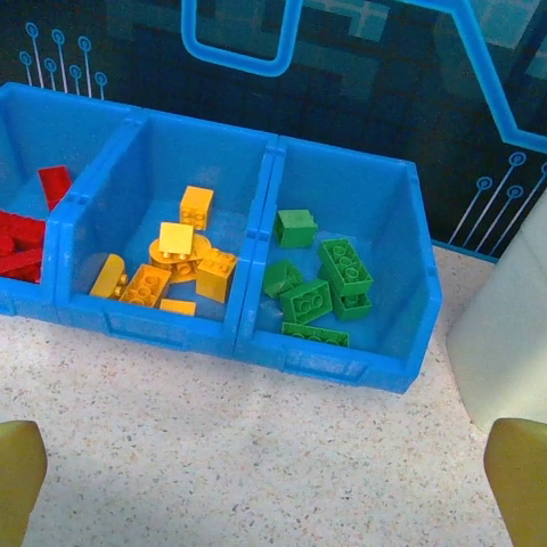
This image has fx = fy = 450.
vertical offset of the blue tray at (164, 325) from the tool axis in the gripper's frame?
125 mm down
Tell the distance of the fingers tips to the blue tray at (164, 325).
284 mm
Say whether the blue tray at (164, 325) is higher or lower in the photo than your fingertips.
higher
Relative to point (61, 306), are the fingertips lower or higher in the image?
lower
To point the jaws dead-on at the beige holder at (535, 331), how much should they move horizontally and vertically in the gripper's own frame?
204 mm right, 108 mm down
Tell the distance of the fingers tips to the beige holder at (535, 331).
312 mm
